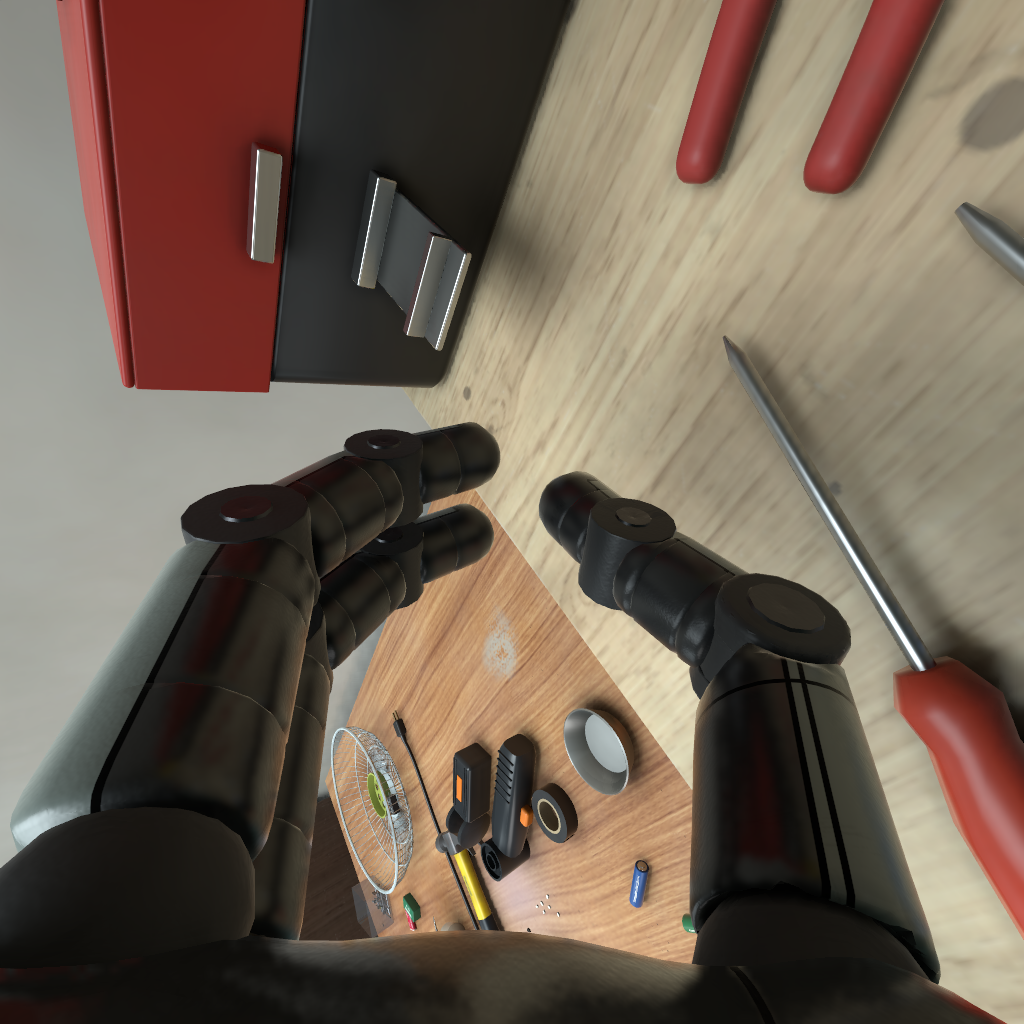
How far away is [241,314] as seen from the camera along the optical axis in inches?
7.85

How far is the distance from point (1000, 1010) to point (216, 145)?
331 millimetres

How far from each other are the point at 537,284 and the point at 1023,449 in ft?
0.568

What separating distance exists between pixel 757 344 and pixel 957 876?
154 millimetres

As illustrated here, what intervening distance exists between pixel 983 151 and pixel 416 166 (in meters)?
0.176

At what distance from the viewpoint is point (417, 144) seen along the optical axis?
0.190 meters

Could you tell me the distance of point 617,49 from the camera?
0.573ft

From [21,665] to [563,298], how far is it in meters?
0.817

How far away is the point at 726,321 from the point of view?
15.7cm

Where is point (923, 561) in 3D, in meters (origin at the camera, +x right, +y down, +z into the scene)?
(0.105, 0.013, 0.126)

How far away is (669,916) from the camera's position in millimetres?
503

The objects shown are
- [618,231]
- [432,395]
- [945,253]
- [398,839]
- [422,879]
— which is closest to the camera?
[945,253]

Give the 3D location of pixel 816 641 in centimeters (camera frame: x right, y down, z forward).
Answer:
(4.6, 2.0, 7.5)

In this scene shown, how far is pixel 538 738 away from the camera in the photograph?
2.079 ft

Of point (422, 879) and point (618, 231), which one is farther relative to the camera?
point (422, 879)

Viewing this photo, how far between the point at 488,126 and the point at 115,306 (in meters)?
0.157

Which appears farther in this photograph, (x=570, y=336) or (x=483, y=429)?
(x=570, y=336)

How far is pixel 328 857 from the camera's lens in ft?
5.048

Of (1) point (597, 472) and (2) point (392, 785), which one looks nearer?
(1) point (597, 472)

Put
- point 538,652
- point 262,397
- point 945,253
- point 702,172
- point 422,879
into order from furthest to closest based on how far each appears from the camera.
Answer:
1. point 422,879
2. point 538,652
3. point 262,397
4. point 702,172
5. point 945,253

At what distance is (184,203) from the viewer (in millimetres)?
166

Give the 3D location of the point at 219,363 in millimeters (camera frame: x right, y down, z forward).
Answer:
(-124, -63, 208)

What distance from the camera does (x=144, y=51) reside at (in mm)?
138
